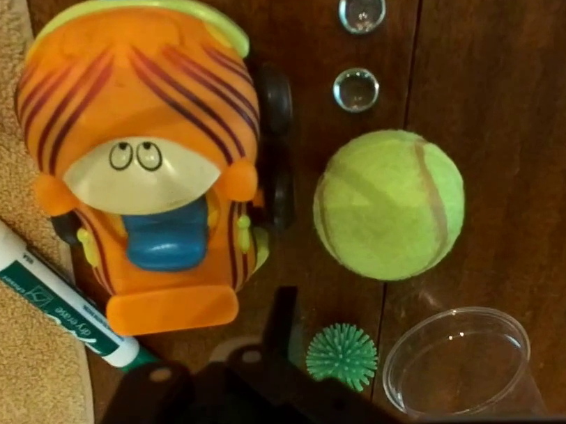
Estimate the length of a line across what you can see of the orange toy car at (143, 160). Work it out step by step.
Real size ≈ 7.0 cm
Edges: (39, 174), (259, 145)
Size in the image = √((259 − 39)² + (174 − 145)²) = 222 px
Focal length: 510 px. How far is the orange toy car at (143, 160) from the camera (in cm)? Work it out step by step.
Depth = focal length × real size / size in the image = 510 × 7.0 / 222 = 16.1 cm
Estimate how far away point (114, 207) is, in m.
0.160
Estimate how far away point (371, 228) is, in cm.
19.3
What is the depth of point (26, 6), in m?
0.184
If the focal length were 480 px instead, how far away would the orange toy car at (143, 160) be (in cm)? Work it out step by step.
Depth = focal length × real size / size in the image = 480 × 7.0 / 222 = 15.1 cm
